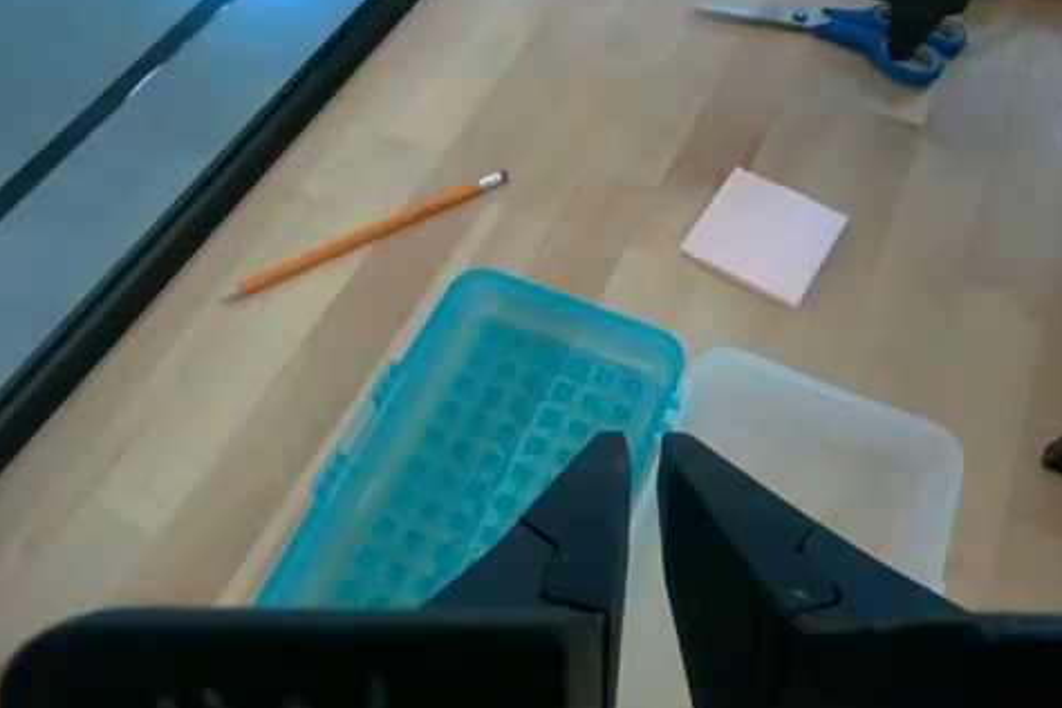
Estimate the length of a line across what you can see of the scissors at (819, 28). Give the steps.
Physical size ≈ 17.9 cm
Endpoints: (709, 4), (952, 57)
Apparent size = √((952 - 709)² + (57 - 4)²) = 249 px
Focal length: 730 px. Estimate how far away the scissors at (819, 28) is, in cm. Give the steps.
Distance = focal length × physical size / apparent size = 730 × 17.9 / 249 = 52.5 cm
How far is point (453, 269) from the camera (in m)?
0.439
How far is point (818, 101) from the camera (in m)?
0.499
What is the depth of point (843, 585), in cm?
6.2
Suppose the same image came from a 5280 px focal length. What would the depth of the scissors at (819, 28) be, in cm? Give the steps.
Distance = focal length × physical size / apparent size = 5280 × 17.9 / 249 = 379.6 cm
